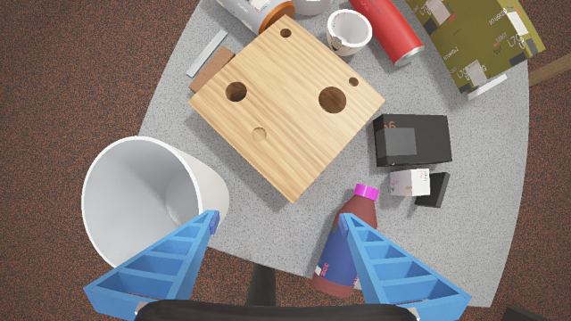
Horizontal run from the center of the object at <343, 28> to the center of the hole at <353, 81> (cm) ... 7.8
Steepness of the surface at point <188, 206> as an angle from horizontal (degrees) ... 0
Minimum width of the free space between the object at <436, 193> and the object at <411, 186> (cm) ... 1.6
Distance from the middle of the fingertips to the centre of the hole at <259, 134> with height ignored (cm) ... 7.6
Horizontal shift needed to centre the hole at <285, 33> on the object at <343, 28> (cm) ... 8.5
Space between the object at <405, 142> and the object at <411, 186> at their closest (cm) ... 0.8
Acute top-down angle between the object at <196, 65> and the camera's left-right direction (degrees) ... 57
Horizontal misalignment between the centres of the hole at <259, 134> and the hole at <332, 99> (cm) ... 9.3
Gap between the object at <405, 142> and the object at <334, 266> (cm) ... 3.3
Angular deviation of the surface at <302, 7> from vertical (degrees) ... 6
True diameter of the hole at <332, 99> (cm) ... 3.3
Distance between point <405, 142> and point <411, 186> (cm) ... 6.0
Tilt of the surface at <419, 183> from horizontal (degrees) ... 0
